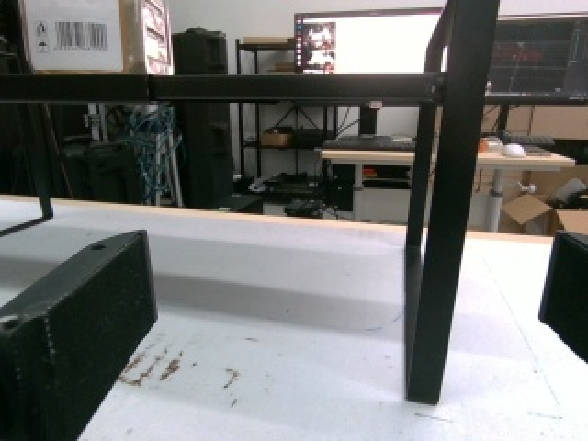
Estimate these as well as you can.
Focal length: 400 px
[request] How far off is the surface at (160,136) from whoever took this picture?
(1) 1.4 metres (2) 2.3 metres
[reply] (2)
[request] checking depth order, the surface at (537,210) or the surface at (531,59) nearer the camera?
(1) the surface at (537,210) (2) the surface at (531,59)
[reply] (2)
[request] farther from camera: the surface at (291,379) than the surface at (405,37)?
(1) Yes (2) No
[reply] (2)
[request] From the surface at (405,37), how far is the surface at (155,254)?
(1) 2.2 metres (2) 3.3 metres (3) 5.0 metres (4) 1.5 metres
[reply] (4)
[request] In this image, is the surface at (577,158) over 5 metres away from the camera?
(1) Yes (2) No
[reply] (2)
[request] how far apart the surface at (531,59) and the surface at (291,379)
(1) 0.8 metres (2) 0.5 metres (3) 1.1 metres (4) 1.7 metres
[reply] (4)
